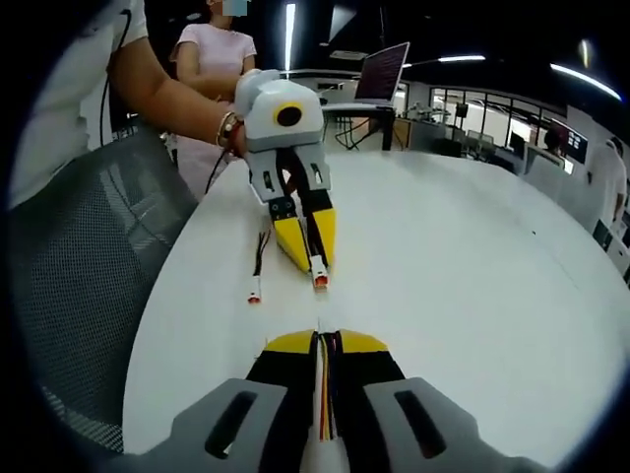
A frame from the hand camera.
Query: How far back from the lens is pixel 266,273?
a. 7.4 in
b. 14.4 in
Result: a.
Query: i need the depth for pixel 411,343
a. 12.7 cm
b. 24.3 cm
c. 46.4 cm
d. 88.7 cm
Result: a.
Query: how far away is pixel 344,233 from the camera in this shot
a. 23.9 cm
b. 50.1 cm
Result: a.
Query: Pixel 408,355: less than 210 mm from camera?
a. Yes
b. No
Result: a.
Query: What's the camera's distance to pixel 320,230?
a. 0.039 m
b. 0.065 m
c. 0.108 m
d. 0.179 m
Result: d.
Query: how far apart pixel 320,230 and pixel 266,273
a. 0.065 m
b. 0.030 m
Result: a.
